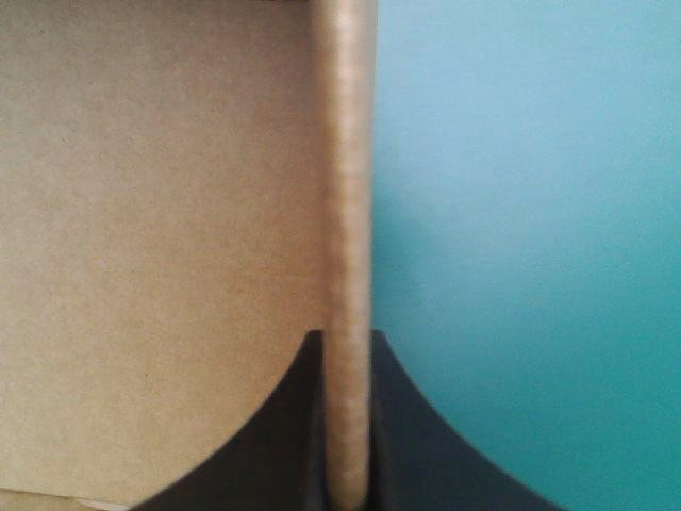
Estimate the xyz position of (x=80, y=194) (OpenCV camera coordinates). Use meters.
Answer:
(-0.075, -0.011, 0.154)

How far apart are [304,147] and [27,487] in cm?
16.8

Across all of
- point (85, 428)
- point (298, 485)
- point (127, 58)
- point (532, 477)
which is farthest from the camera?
point (532, 477)

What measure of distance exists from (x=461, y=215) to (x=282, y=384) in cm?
14.7

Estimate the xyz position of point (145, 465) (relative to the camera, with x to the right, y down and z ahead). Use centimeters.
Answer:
(-6.8, 8.3, 18.7)

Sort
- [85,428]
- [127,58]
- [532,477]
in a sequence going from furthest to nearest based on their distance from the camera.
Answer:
[532,477]
[85,428]
[127,58]

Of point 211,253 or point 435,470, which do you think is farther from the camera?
point 211,253

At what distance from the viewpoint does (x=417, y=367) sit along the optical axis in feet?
0.758

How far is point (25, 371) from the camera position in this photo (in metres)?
0.178

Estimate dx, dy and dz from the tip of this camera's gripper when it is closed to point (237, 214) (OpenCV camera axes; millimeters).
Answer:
(-31, -37, 29)

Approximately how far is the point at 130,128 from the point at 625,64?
188mm

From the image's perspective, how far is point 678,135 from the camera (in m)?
0.216

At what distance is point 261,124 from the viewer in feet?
0.465

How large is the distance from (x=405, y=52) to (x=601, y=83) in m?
0.080

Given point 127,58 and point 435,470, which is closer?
point 435,470

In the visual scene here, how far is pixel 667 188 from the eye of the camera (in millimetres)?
219

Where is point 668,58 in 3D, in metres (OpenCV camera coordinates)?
(0.132, -0.069, 0.212)

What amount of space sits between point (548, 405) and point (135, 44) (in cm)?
21.4

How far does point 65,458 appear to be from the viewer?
190mm

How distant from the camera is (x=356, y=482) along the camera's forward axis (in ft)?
0.229

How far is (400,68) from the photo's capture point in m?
0.213

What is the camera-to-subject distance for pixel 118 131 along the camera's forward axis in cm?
14.7

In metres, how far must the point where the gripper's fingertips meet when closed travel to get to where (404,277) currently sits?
0.107

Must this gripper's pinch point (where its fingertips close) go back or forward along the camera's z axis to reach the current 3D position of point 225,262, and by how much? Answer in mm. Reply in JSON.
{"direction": "forward", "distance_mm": 34}

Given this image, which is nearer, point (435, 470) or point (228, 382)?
point (435, 470)

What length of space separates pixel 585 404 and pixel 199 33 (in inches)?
8.46

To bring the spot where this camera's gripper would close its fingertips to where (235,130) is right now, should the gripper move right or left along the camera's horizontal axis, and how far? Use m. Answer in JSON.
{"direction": "left", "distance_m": 0.029}
